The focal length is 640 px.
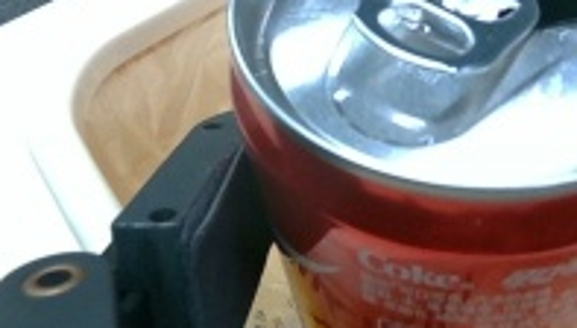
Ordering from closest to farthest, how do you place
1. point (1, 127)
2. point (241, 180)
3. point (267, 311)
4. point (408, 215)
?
point (408, 215) < point (241, 180) < point (267, 311) < point (1, 127)

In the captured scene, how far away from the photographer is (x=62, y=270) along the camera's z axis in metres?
0.074

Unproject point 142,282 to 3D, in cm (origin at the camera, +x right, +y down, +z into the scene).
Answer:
(-1.6, 1.3, 7.5)

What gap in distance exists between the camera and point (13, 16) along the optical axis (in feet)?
4.306

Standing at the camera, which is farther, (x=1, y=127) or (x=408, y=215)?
(x=1, y=127)

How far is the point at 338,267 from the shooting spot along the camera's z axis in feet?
0.244

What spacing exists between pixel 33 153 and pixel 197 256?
0.065 meters

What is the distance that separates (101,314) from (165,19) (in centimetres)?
9.4

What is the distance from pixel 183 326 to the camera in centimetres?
7.6

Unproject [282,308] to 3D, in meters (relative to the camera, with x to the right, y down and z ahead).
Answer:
(-0.001, 0.055, 0.255)

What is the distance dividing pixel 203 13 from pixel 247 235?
0.263ft

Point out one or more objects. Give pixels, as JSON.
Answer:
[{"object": "can", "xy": [473, 33]}]

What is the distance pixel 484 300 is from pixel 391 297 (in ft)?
0.035

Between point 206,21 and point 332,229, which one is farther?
point 206,21

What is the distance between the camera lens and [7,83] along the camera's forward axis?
345mm

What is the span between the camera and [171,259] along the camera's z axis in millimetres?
74

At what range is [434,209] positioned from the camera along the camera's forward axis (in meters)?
0.060

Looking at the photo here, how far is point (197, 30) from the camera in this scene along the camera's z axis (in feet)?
0.515
